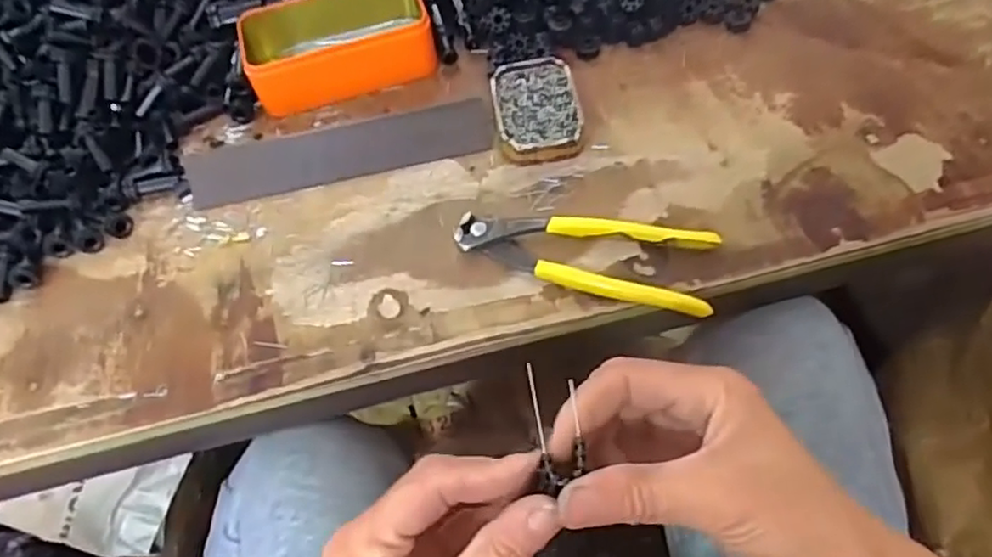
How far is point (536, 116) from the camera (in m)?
0.483
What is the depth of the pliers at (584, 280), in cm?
43.5
